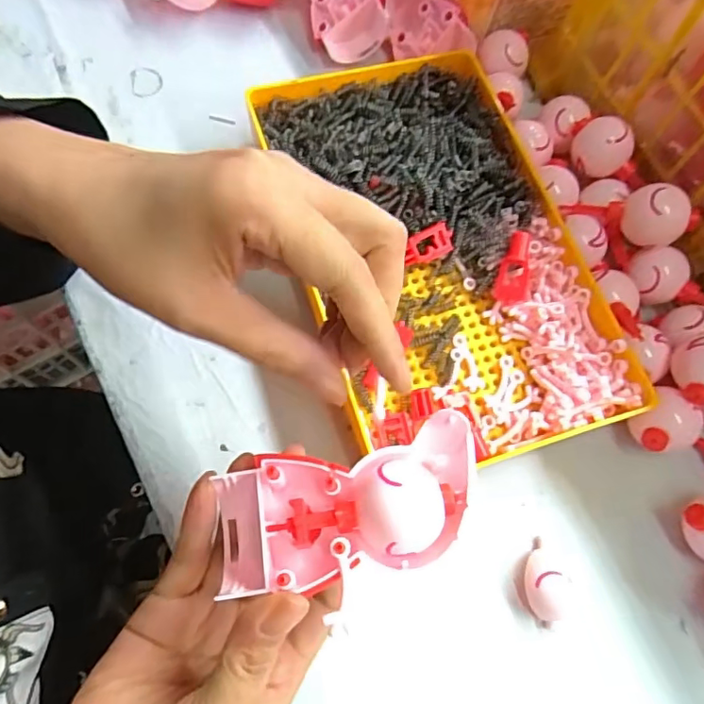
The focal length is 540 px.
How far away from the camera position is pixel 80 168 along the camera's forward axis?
19.4cm

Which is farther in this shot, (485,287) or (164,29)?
(164,29)

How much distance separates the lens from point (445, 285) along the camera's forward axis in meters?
0.311

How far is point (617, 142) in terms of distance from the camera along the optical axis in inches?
12.46

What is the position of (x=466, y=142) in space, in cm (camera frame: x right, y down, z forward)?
(6.7, -12.2, 31.7)

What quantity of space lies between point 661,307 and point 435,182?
15.3cm

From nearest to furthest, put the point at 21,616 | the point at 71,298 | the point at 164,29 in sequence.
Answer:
the point at 21,616, the point at 71,298, the point at 164,29

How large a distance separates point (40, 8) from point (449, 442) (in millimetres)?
410

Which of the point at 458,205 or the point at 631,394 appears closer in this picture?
the point at 631,394

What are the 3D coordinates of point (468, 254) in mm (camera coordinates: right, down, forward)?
(67, -56, 310)

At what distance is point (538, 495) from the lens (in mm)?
285

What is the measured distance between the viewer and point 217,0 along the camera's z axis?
37.9cm

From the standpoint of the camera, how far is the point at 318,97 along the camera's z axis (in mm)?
332

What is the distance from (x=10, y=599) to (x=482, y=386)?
0.248 m

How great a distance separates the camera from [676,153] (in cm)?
31.4

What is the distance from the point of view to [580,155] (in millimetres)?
330

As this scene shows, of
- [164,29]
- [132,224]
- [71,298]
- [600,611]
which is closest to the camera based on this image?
[132,224]

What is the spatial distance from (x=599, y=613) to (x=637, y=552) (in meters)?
0.039

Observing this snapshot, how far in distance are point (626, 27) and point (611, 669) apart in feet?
1.174

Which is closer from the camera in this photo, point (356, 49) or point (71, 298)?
point (71, 298)

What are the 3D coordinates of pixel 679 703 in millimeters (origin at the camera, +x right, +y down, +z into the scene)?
(156, 167, 258)

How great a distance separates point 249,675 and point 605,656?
181mm

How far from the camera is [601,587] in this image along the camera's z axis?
27.5 cm
